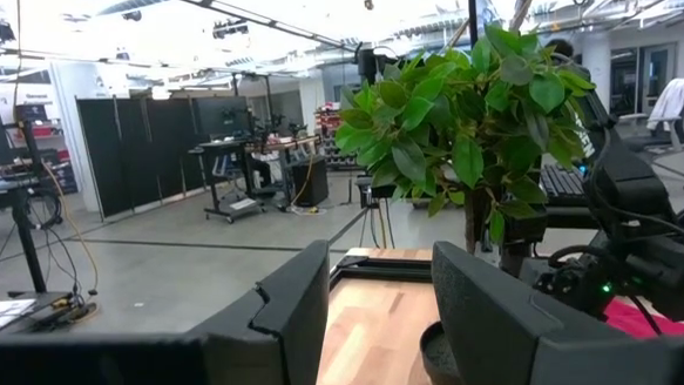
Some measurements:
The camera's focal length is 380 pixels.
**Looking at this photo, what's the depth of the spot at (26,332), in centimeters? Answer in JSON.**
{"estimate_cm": 265.3}

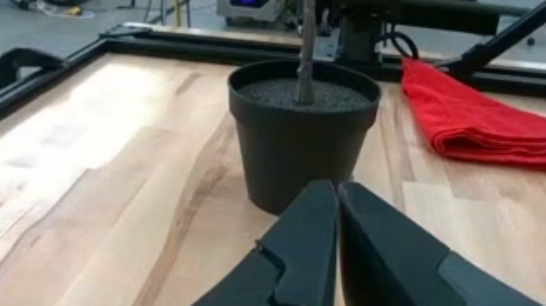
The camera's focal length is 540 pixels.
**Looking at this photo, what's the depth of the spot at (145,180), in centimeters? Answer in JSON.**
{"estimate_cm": 52.8}

